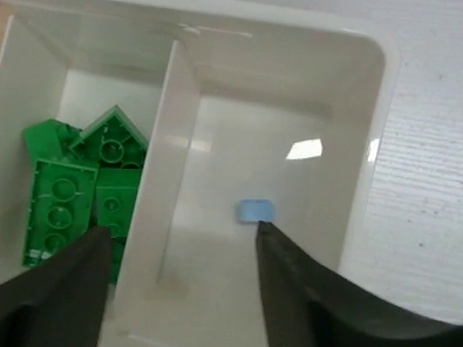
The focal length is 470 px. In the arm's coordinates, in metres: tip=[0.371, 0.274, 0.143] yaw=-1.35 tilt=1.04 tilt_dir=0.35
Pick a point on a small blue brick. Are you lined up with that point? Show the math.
Small blue brick: pixel (250, 211)
Where the gripper would land, going straight down: (233, 238)
Gap right in the image ≈ 0.010 m
Gap up in the image ≈ 0.014 m
Image right, in the arm's axes = (cos(yaw), sin(yaw)) = (cos(-1.35), sin(-1.35)) = (0.219, -0.976)
Image up, in the arm's axes = (-sin(yaw), cos(yaw)) = (0.976, 0.219)
Move = gap right · image right + gap up · image up = 0.010 · (0.219, -0.976) + 0.014 · (0.976, 0.219) = (0.016, -0.007) m
New position = tip + move = (0.371, 0.274) + (0.016, -0.007) = (0.387, 0.267) m
Length of the move = √(0.016² + (-0.007)²) = 0.017 m
Lined up (within 0.02 m)? 0.017 < 0.02, so yes
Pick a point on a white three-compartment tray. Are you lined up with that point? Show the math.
White three-compartment tray: pixel (258, 101)
Where the gripper would land, going straight down: (233, 238)
Gap right in the image ≈ 0.017 m
Gap up in the image ≈ 0.074 m
Image right, in the arm's axes = (cos(yaw), sin(yaw)) = (cos(-1.35), sin(-1.35)) = (0.219, -0.976)
Image up, in the arm's axes = (-sin(yaw), cos(yaw)) = (0.976, 0.219)
Move = gap right · image right + gap up · image up = 0.017 · (0.219, -0.976) + 0.074 · (0.976, 0.219) = (0.076, 0.000) m
New position = tip + move = (0.371, 0.274) + (0.076, 0.000) = (0.447, 0.274) m
Length of the move = √(0.076² + 0.000²) = 0.076 m
Lined up (within 0.02 m)? 0.076 ≥ 0.02, so no
